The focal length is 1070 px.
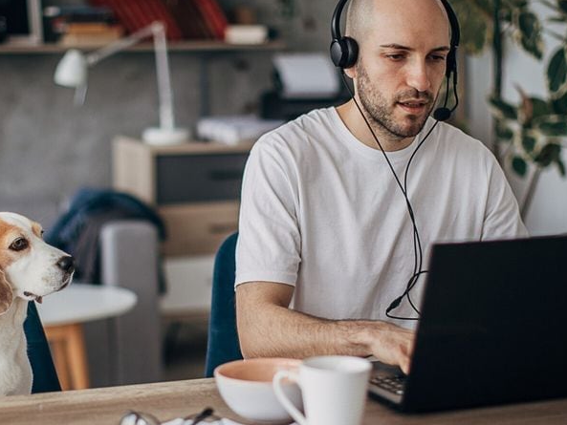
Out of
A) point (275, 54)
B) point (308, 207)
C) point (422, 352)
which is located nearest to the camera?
point (422, 352)

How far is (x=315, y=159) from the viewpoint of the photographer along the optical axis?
1.84 meters

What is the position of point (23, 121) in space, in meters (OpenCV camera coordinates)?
(-1.10, -0.39, 4.46)

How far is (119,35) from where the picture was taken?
4329mm

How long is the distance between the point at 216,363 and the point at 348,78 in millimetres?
643

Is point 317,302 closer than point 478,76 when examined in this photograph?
Yes

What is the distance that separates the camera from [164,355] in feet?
14.2

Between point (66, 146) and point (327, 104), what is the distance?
1.13m

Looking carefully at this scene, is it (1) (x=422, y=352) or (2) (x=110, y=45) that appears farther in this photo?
(2) (x=110, y=45)

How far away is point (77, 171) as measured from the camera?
15.0 feet

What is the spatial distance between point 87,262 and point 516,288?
2.73 metres

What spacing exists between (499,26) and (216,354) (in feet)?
8.27

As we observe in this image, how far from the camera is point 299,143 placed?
72.5 inches

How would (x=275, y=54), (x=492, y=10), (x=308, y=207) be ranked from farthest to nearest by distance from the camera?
1. (x=275, y=54)
2. (x=492, y=10)
3. (x=308, y=207)

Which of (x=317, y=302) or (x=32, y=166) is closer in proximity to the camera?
(x=317, y=302)

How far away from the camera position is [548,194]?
456 centimetres

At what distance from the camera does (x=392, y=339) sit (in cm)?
137

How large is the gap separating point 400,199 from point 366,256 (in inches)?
4.7

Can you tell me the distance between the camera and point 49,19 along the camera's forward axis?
4417 mm

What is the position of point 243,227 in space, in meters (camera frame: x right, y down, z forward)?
(-0.07, 0.03, 1.78)

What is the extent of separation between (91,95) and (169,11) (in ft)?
1.62

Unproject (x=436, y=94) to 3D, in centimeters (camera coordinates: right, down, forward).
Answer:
(26, -20, 182)

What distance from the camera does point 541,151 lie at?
13.0ft
